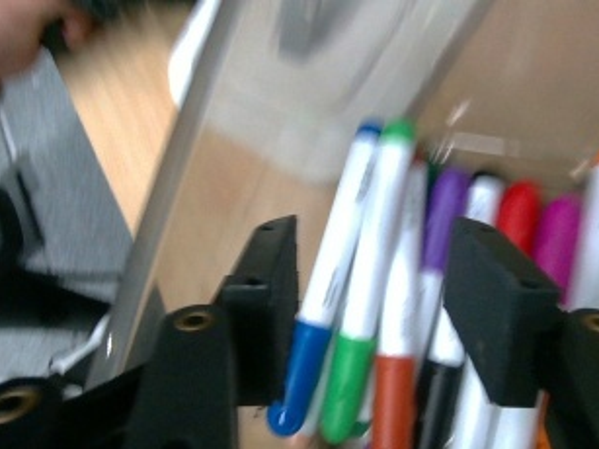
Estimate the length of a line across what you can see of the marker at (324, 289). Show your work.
Real size ≈ 13.5 cm
Endpoints: (280, 433), (376, 126)
Size in pixels = √((376 - 280)² + (433 - 126)²) = 322 px
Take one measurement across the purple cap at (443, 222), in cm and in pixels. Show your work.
Real size ≈ 4.6 cm
Endpoints: (433, 268), (455, 169)
Size in pixels = √((455 - 433)² + (268 - 169)²) = 101 px
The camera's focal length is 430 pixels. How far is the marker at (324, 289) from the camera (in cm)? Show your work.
Distance from the camera = focal length · real size / size in pixels = 430 · 13.5 / 322 = 18.0 cm
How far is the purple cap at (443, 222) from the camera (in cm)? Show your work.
Distance from the camera = focal length · real size / size in pixels = 430 · 4.6 / 101 = 19.6 cm
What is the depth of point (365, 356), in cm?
17.6
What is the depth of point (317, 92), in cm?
24.6
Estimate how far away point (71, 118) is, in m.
1.29
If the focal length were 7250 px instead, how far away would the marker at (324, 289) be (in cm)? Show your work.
Distance from the camera = focal length · real size / size in pixels = 7250 · 13.5 / 322 = 304.0 cm
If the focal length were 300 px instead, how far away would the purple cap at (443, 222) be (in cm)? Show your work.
Distance from the camera = focal length · real size / size in pixels = 300 · 4.6 / 101 = 13.7 cm
